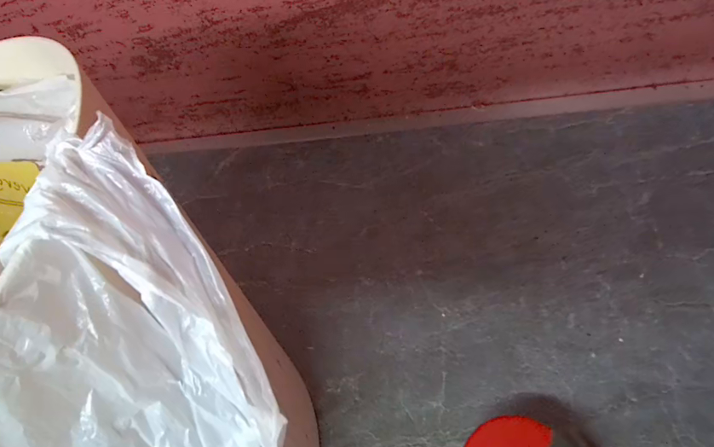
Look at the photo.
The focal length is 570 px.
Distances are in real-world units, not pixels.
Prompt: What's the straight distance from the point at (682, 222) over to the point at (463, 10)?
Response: 21.2 cm

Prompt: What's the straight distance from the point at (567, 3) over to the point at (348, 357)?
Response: 30.5 cm

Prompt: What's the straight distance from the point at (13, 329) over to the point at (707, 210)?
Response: 42.9 cm

